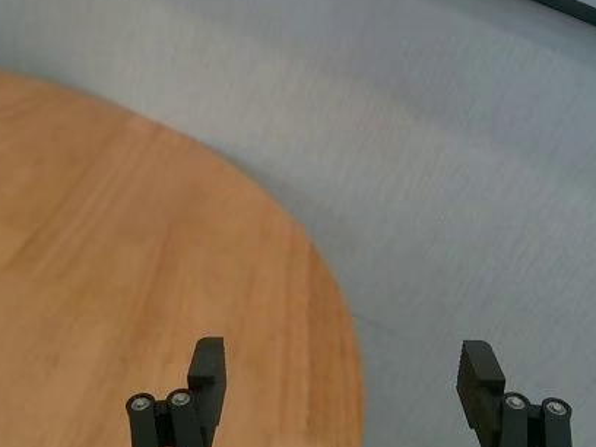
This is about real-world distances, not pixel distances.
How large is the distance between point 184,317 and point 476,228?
0.306 m

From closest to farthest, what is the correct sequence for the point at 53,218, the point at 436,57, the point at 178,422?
the point at 178,422, the point at 53,218, the point at 436,57

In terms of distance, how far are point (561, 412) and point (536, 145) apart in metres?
0.404

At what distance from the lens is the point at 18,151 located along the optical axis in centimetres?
46.9

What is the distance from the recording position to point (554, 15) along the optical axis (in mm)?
449

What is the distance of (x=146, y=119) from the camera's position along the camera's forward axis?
597 millimetres

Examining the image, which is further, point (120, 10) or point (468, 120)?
point (120, 10)

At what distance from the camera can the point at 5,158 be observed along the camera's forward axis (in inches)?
17.83

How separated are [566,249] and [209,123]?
365 millimetres

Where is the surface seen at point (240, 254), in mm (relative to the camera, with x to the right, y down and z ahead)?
(-44, 24, 449)

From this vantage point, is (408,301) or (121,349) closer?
(121,349)

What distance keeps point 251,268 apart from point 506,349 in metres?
0.312

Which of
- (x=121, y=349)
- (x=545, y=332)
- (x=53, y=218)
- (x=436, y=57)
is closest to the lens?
(x=121, y=349)

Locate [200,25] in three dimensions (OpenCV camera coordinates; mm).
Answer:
(-92, -188, 541)

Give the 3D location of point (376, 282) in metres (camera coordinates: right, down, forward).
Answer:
(0.082, 0.062, 0.607)

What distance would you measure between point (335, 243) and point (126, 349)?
1.001 ft

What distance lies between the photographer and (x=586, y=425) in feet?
1.996

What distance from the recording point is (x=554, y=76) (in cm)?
47.0

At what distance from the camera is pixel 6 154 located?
45.9cm

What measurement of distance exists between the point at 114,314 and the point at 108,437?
8.6 centimetres

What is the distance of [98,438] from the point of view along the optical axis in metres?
0.283

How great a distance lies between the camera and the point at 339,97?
0.533 meters

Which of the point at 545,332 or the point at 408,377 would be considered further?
the point at 408,377
